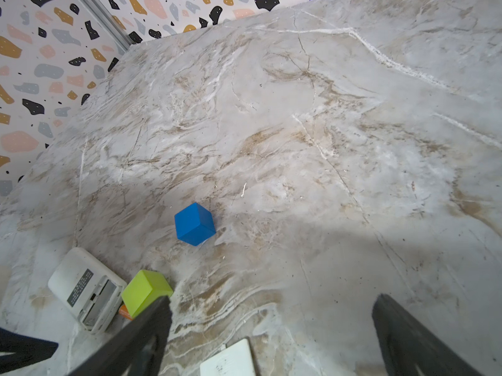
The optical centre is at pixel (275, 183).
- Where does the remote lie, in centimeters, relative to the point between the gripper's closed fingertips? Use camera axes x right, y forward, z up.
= (-23.0, 16.1, -6.4)
